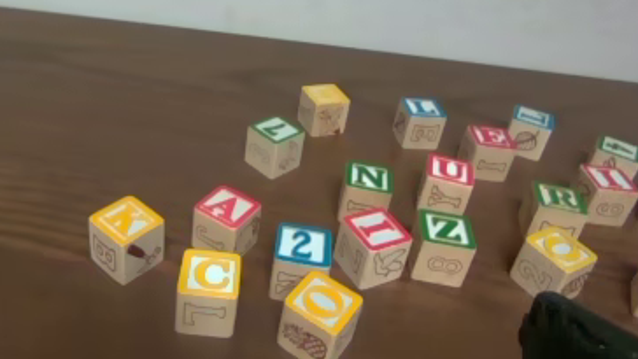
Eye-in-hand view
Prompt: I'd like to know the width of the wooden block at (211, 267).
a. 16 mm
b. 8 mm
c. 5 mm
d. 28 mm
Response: d. 28 mm

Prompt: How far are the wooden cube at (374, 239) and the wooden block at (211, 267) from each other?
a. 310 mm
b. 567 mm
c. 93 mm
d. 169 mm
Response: c. 93 mm

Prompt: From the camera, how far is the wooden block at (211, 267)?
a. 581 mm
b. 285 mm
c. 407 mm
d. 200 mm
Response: b. 285 mm

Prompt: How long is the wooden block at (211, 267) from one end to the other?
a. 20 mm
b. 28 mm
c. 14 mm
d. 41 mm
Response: d. 41 mm

